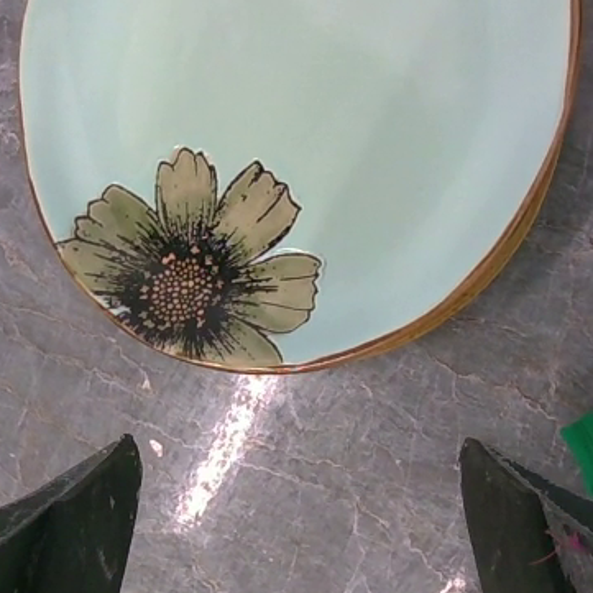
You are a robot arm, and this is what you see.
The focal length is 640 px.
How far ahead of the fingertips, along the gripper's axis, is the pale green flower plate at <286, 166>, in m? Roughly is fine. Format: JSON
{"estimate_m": 0.12}
